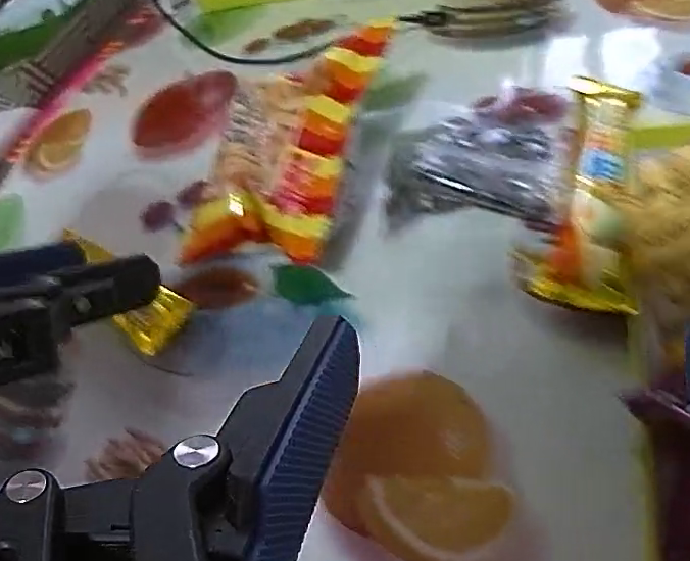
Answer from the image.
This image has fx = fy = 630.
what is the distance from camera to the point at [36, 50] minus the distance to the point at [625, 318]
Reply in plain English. The point at [36, 50] sits deeper in the scene than the point at [625, 318], by 34.9 cm.
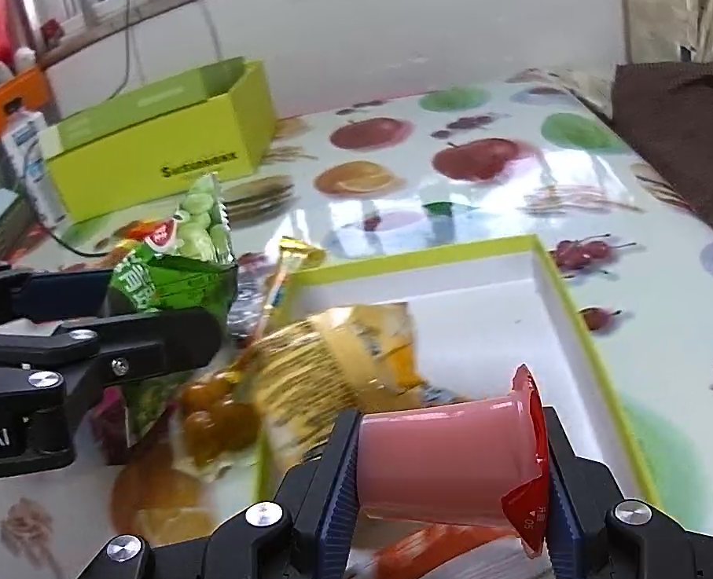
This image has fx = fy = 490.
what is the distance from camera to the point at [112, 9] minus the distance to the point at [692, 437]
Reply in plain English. The point at [112, 9] sits deeper in the scene than the point at [692, 437], by 46.7 cm.
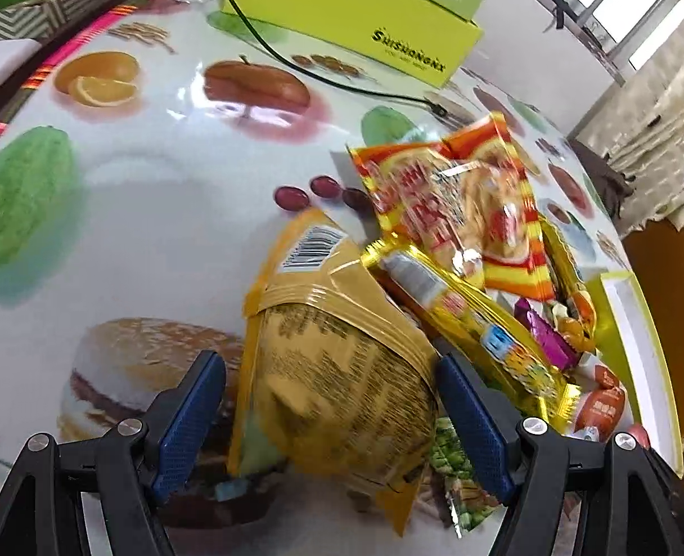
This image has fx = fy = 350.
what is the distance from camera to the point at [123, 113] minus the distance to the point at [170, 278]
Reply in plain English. The point at [123, 113] sits deeper in the scene than the point at [170, 278], by 2.3 cm.
